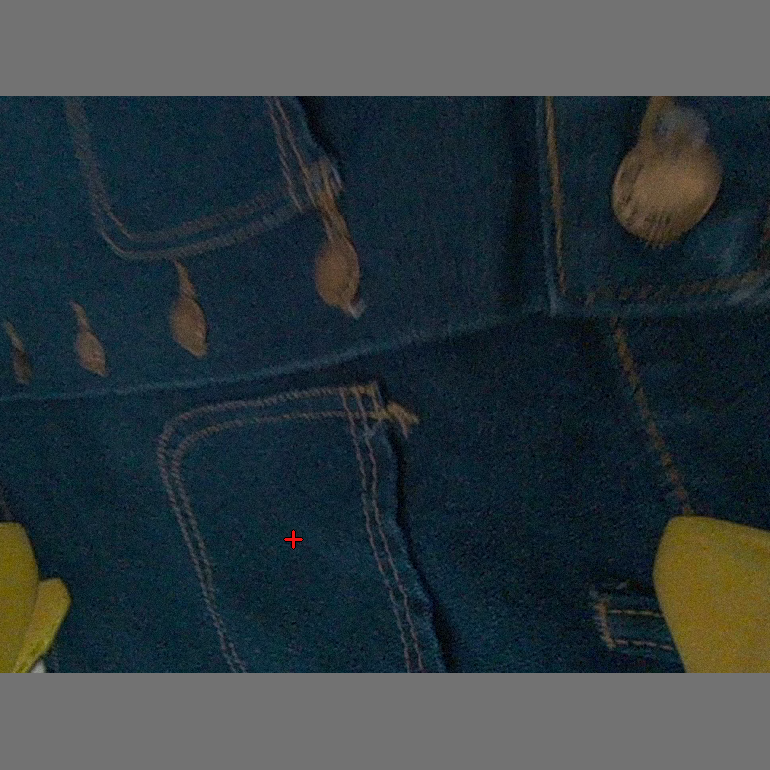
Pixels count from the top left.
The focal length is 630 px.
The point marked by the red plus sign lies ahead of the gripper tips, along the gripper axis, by 90 millimetres.
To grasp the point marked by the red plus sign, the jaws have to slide left.
